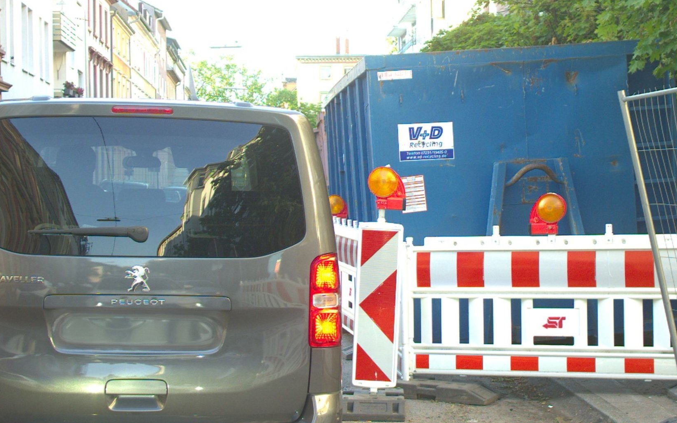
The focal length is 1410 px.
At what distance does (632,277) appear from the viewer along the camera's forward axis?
9.60m

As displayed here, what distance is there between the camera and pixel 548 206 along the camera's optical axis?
1135 cm

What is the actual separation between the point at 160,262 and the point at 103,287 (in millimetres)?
270

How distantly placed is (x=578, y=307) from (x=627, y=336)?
1.61 feet

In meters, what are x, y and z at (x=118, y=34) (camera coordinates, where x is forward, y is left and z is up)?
(68.11, 10.64, 8.50)

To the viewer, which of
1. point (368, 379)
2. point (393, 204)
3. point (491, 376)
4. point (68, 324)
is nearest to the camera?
point (68, 324)

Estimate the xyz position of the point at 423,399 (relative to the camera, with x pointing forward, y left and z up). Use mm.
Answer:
(9741, -585, -1287)

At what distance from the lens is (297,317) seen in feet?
19.4

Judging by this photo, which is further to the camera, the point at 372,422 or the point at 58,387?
the point at 372,422

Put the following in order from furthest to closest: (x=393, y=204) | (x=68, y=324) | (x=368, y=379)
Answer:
1. (x=393, y=204)
2. (x=368, y=379)
3. (x=68, y=324)

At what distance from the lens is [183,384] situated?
19.2 feet

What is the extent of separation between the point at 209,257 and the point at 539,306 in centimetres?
615

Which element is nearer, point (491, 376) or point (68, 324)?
point (68, 324)

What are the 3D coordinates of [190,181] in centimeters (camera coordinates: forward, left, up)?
(589, 62, 13)

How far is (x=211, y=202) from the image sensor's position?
5.92m

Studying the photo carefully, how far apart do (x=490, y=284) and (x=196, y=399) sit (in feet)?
14.6

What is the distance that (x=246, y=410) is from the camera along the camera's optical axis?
5848 mm

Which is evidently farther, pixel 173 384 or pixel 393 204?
pixel 393 204

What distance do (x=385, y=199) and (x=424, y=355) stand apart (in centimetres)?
157

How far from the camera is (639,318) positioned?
11.4 meters

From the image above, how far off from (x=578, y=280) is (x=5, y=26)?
95.8ft

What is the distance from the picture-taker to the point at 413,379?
970cm

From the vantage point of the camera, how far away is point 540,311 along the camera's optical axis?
11564 millimetres
